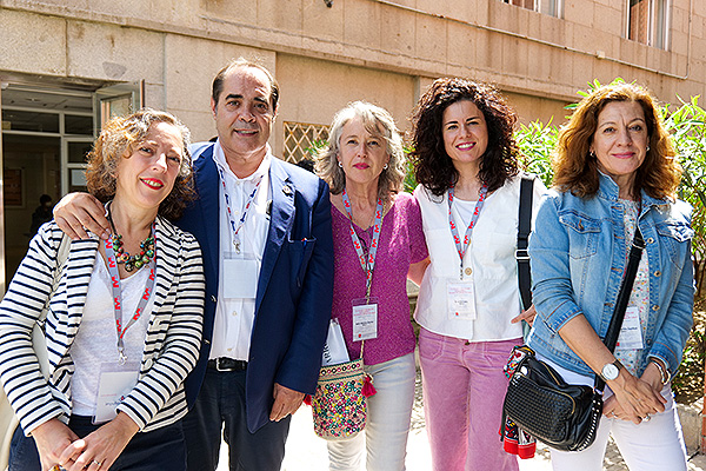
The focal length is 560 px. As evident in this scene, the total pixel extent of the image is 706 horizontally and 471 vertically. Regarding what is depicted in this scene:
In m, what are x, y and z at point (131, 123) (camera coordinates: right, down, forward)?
(-0.79, -0.40, 1.98)

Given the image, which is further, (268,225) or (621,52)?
(621,52)

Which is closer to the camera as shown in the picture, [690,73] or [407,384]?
[407,384]

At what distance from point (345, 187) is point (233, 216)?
0.61m

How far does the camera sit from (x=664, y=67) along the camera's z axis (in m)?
12.6

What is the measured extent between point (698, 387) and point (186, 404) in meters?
4.27

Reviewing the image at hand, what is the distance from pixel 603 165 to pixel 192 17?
19.2 feet

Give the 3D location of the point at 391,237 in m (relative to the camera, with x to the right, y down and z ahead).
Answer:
(0.18, 0.01, 2.61)

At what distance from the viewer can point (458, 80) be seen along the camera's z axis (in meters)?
2.77

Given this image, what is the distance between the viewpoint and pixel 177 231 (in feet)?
6.94

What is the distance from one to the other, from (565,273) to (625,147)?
1.74 feet

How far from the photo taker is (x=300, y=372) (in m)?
2.27

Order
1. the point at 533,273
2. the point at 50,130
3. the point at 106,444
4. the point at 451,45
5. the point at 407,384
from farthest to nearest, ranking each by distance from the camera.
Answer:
1. the point at 50,130
2. the point at 451,45
3. the point at 407,384
4. the point at 533,273
5. the point at 106,444

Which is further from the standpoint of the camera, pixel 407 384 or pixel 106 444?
pixel 407 384

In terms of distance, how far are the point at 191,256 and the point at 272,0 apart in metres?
6.09

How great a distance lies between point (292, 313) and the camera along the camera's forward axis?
2307mm

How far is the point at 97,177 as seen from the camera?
6.68 feet

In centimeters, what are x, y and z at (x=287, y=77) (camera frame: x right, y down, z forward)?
(-91, -220, 771)

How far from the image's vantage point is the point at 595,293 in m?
2.06

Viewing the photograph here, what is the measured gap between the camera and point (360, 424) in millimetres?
2412

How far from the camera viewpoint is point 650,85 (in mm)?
12273

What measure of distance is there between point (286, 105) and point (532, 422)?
6.38 meters

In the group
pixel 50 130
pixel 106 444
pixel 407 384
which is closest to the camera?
pixel 106 444
